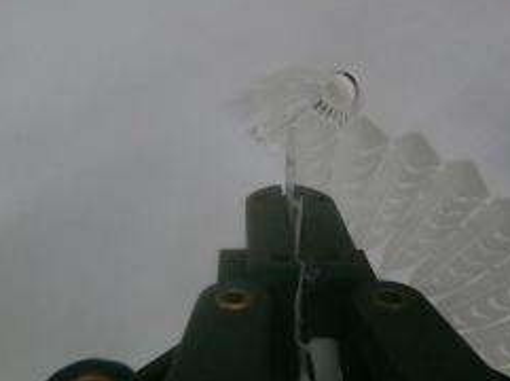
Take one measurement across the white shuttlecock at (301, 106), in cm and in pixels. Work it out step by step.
Real span ≈ 6.4 cm
Opposite edges: (259, 106), (354, 106)
Span in the image = 354 - 259 = 95 px
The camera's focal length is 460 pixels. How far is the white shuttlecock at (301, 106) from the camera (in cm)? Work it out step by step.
Distance = focal length * real span / span in the image = 460 * 6.4 / 95 = 31.0 cm
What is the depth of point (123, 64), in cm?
30.4
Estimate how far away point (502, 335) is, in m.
0.143
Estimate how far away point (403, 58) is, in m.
0.364
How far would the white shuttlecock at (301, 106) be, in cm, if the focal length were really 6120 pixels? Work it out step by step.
Distance = focal length * real span / span in the image = 6120 * 6.4 / 95 = 412.3 cm
